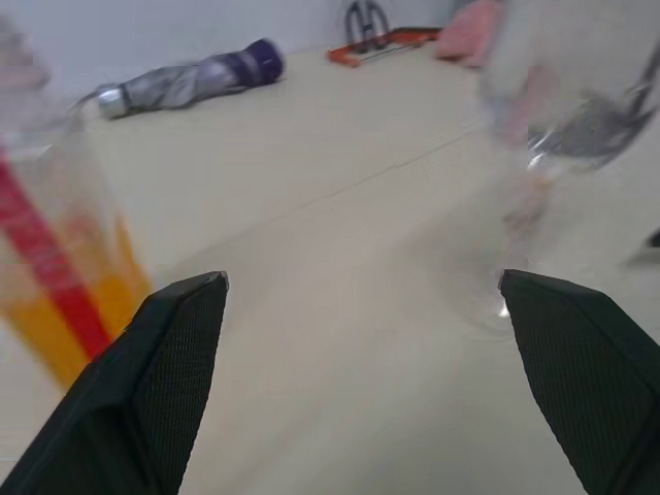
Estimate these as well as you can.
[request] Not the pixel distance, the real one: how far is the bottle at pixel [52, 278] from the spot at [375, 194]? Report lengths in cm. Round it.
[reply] The distance is about 25 centimeters.
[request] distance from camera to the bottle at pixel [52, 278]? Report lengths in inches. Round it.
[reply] About 5 inches from the camera.
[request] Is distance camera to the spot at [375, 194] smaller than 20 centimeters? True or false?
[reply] false
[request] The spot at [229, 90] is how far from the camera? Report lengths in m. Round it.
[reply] About 0.52 meters from the camera.
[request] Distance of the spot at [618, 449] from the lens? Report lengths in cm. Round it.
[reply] Around 6 centimeters.
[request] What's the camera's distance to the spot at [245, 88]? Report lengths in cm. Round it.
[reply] Roughly 53 centimeters from the viewpoint.
